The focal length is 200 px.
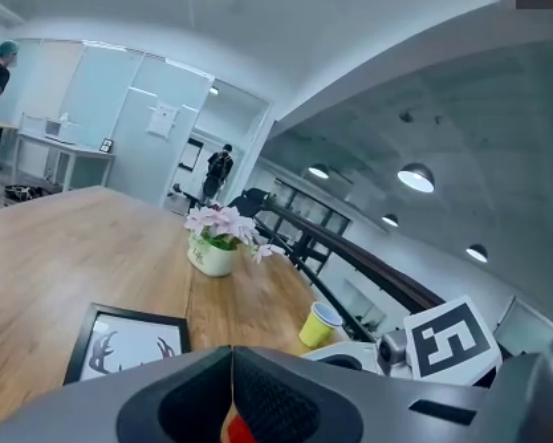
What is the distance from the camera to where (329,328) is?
1.278 feet

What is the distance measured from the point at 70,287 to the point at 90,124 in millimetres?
3466

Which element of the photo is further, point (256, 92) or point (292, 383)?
point (256, 92)

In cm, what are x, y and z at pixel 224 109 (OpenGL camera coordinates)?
(-82.1, 199.2, -326.7)

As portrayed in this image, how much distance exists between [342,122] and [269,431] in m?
4.716

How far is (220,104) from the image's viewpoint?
10.551 feet

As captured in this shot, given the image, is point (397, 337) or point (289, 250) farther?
point (289, 250)

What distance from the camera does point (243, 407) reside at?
2.93 inches

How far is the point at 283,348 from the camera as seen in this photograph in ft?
1.155

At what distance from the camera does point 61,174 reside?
1.955m

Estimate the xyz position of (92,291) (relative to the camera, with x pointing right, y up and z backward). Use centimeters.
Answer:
(-29.2, -10.6, -22.1)

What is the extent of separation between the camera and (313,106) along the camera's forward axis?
2236mm

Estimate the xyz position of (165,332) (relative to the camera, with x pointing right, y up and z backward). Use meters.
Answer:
(-0.157, -0.161, -0.231)

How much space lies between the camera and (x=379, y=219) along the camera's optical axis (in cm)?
542.1

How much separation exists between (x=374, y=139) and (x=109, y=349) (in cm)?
483.5

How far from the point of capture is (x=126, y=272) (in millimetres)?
313

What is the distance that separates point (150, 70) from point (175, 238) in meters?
3.251

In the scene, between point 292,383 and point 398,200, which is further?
point 398,200

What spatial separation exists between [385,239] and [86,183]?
6.913 meters

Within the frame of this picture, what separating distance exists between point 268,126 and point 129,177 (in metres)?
2.271

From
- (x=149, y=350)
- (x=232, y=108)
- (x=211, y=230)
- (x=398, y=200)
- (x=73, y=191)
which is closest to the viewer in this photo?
(x=149, y=350)

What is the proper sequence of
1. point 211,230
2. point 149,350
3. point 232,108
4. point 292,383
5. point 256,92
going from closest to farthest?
point 292,383 < point 149,350 < point 211,230 < point 256,92 < point 232,108

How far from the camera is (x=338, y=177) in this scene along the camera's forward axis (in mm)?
5887
